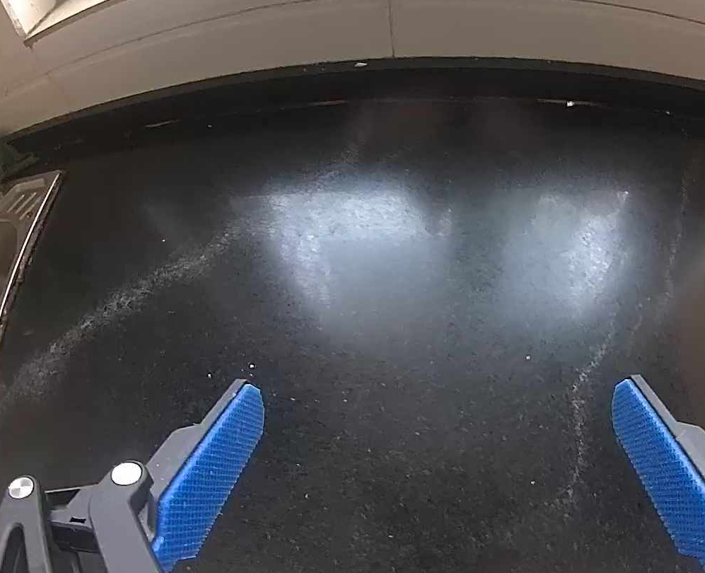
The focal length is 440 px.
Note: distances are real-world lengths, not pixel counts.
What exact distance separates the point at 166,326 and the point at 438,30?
352mm

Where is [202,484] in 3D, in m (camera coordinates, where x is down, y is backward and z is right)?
(0.044, -0.087, -0.035)

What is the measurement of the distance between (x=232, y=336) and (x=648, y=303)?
0.314 m

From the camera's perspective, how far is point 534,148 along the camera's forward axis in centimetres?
35.3

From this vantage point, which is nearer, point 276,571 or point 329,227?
point 276,571

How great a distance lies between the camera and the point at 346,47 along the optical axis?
0.376m

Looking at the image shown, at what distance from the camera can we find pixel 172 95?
1.405 ft

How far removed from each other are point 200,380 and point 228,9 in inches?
12.98

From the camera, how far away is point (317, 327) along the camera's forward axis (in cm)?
30.9

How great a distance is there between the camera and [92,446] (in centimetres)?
29.4

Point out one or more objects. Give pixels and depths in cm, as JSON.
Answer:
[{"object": "dark countertop", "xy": [433, 296], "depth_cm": 30.5}]

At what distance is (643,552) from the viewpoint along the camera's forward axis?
7.61 inches

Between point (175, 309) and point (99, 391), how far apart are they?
101 millimetres

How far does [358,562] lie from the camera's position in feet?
0.761

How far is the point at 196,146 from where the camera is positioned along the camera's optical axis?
0.428 m

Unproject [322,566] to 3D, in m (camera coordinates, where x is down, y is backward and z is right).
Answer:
(0.176, -0.234, -0.027)

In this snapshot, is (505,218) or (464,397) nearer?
(464,397)

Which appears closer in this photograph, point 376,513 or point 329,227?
point 376,513
